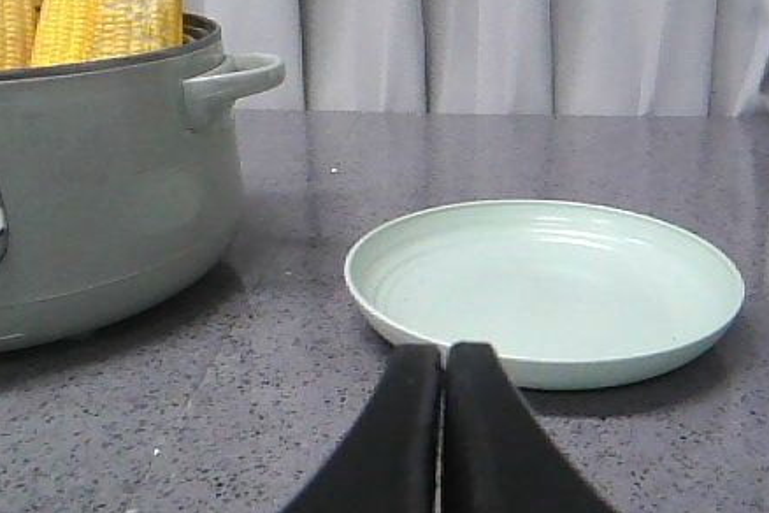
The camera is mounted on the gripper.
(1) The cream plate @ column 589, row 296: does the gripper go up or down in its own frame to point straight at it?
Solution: Down.
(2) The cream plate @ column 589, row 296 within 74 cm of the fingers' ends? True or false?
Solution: True.
